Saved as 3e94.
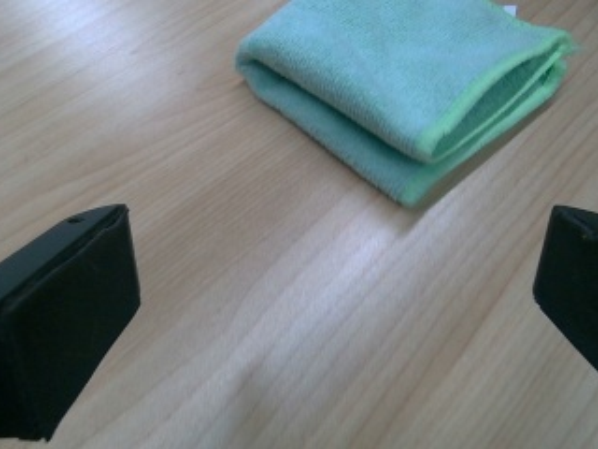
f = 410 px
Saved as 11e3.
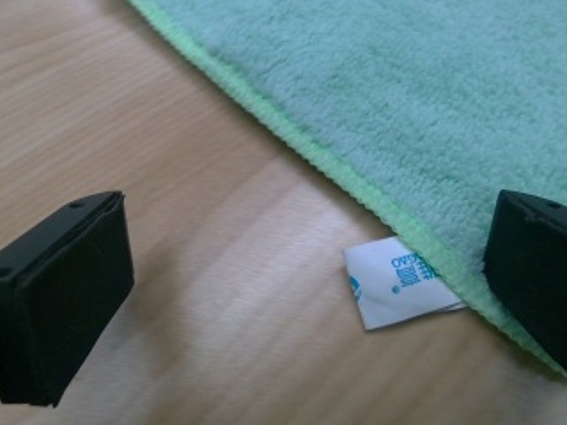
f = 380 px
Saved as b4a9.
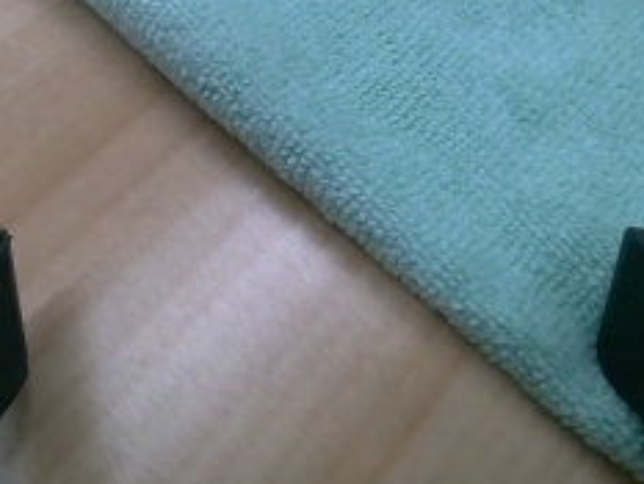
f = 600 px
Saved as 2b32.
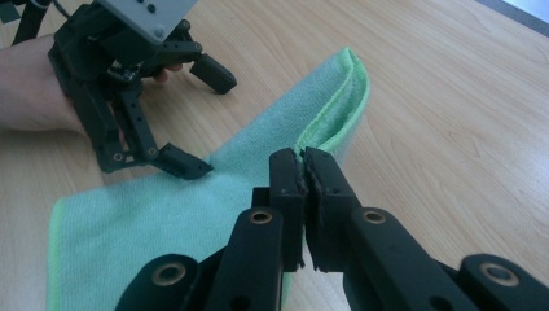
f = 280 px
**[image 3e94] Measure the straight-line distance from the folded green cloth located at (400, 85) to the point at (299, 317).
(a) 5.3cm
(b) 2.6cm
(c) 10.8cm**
c

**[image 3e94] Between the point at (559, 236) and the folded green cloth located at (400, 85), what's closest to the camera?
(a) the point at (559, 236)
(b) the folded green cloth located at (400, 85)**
a

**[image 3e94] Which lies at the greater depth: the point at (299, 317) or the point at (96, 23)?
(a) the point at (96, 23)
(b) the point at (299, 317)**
a

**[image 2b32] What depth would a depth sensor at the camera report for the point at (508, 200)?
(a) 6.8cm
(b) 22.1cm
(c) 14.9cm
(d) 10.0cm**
b

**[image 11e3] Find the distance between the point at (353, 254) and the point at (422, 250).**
1.8cm

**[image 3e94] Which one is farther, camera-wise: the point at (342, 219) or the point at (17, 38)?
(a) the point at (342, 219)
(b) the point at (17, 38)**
b

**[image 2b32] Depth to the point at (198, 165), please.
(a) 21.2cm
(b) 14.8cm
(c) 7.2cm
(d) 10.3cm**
a

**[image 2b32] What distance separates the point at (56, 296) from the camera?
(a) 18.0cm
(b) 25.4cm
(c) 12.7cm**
a

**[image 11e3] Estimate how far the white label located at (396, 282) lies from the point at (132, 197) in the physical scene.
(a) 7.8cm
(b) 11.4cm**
a

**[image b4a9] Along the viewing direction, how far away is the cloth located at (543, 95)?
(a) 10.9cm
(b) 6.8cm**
a

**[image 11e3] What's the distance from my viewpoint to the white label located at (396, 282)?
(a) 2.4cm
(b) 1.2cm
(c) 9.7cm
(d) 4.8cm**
c

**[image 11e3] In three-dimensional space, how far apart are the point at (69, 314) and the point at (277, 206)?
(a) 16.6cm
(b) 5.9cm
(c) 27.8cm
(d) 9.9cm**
b

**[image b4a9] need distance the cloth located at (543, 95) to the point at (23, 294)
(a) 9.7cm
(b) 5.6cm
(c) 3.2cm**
a

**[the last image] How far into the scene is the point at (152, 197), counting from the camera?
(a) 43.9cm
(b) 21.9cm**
b

